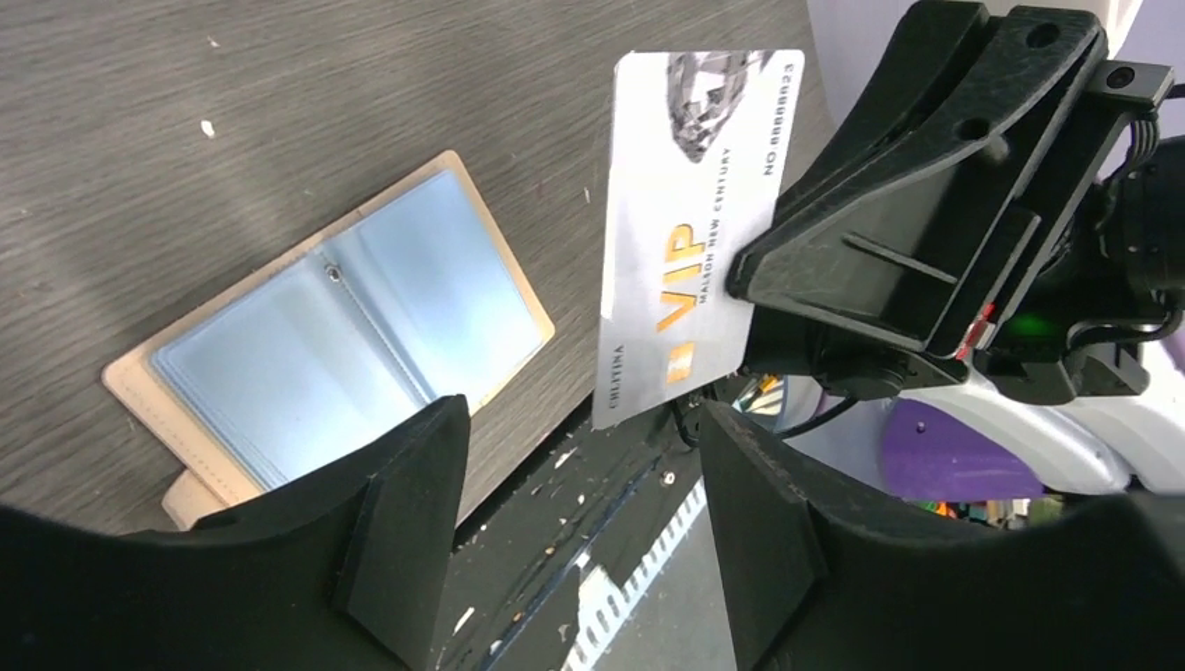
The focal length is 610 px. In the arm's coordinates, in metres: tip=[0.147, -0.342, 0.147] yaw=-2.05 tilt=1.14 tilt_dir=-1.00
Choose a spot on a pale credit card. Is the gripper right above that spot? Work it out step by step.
Pale credit card: at (704, 104)
Where the gripper would land: (579, 411)
Offset right in the picture: about -0.005 m, after correcting for the viewing angle (in raw pixels, the point is right of the landing spot)
Offset up in the picture: about 0.065 m
Picture right, in the arm's axes = (cos(yaw), sin(yaw)) = (cos(-2.05), sin(-2.05)) = (-0.461, -0.887)
Picture up, in the arm's axes = (-sin(yaw), cos(yaw)) = (0.887, -0.461)
Move = offset right * picture right + offset up * picture up = -0.005 * (-0.461, -0.887) + 0.065 * (0.887, -0.461) = (0.060, -0.026) m
Target = tip + move = (0.147, -0.342) + (0.060, -0.026) = (0.207, -0.368) m
Length of the move = sqrt(0.060^2 + (-0.026)^2) = 0.065 m
Lined up (within 0.02 m)? 0.065 >= 0.02, so no
